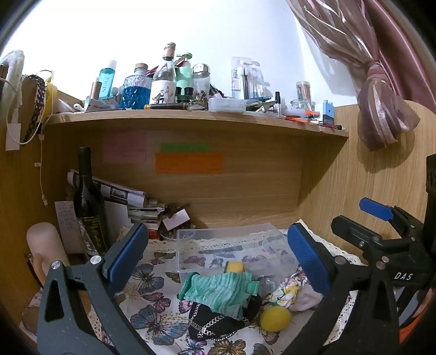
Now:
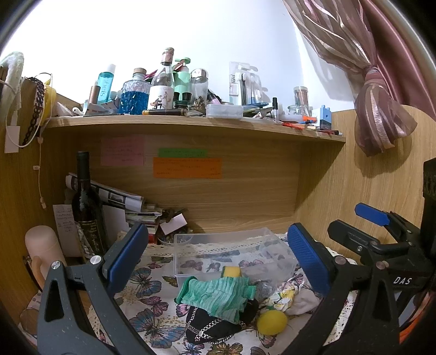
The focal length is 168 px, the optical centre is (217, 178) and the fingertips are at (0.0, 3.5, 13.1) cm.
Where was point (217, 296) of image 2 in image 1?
[220, 291]
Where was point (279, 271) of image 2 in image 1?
[282, 266]
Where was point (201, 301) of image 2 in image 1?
[204, 297]
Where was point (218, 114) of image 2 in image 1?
[220, 108]
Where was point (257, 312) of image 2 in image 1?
[260, 308]
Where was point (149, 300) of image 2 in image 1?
[151, 296]
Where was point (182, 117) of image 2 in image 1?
[184, 111]
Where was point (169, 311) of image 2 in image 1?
[172, 307]
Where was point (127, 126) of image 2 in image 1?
[129, 120]
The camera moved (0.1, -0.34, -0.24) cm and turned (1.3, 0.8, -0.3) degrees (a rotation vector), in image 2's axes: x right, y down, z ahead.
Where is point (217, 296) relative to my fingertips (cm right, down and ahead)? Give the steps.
Same point in image 1: (220, 291)
Lens distortion: too large to triangulate
Estimated depth ~ 19.4 cm
Right of the camera ~ 0.1 cm
Down from the camera ~ 16.7 cm
Offset = (right, down, depth) - fingertips = (0.1, 16.7, 19.4) - (0.0, 3.5, 13.1) = (0.1, 13.2, 6.3) cm
Between the fingers? no
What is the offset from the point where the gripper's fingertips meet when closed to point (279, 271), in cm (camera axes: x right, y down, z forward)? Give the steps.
Same point in image 1: (282, 266)
Lens distortion: too large to triangulate
Estimated depth ~ 29.4 cm
Right of the camera ~ 12.9 cm
Down from the camera ~ 19.4 cm
Offset = (right, down, depth) - fingertips = (12.9, 19.4, 29.4) - (0.0, 3.5, 13.1) = (12.9, 15.9, 16.3) cm
Between the fingers? no
